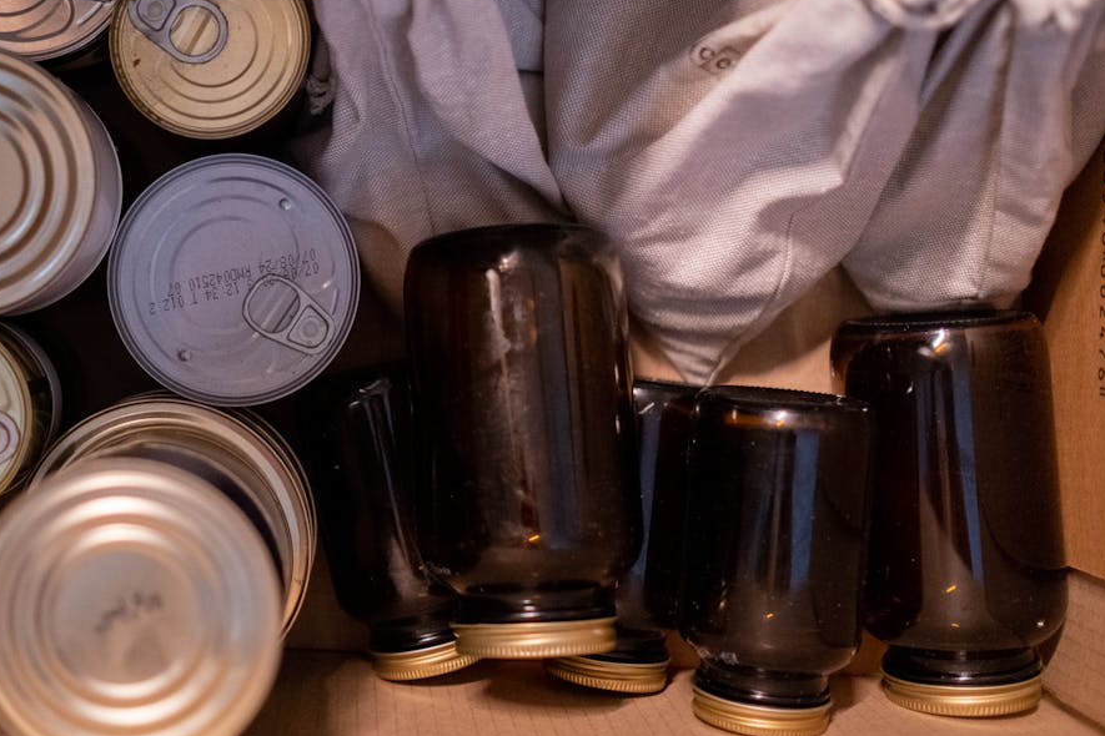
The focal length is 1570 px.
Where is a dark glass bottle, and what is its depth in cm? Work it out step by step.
Pixel: (522, 435)
Endpoints: (507, 227), (538, 655)
Size in the image = √((538 − 507)² + (655 − 227)²) = 429 px
Physical size ≈ 12.0 cm
Depth = focal length × physical size ÷ size in the image = 1570 × 12.0 ÷ 429 = 43.9 cm
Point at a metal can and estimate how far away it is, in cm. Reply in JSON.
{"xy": [121, 613], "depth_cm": 40.8}
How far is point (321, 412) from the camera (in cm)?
48.0
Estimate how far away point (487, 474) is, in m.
0.437
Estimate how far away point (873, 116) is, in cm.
43.8
